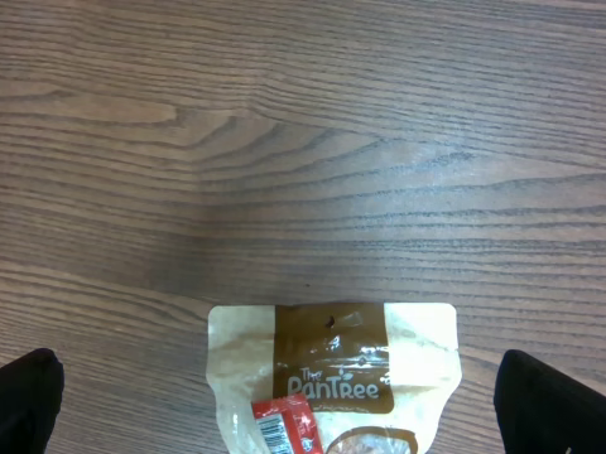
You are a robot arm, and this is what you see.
Question: i need the depth for point (139, 179)
Answer: ~0.264 metres

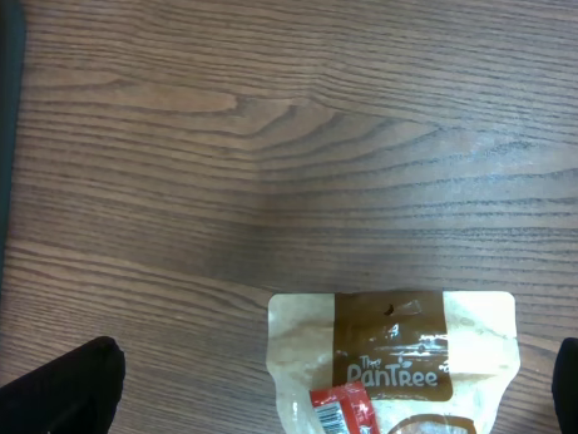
Question: i need the depth for point (420, 42)
Answer: ~0.243 metres

